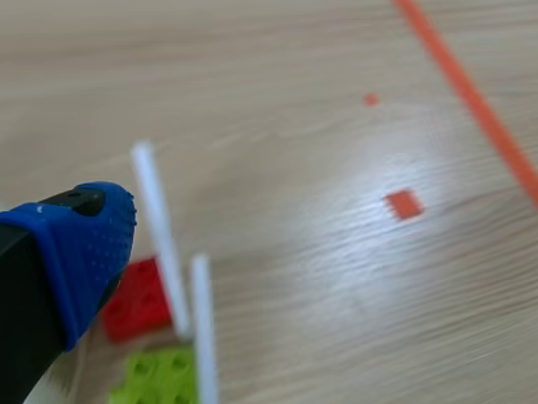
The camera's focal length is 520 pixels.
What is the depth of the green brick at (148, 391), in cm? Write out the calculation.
Real size ≈ 3.8 cm
Edge pixels: (110, 396), (198, 385)
Size in pixels = √((198 - 110)² + (396 - 385)²) = 89 px
Depth = focal length · real size / size in pixels = 520 · 3.8 / 89 = 22.2 cm
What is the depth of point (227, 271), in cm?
27.7
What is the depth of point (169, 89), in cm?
33.9
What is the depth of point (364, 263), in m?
0.294
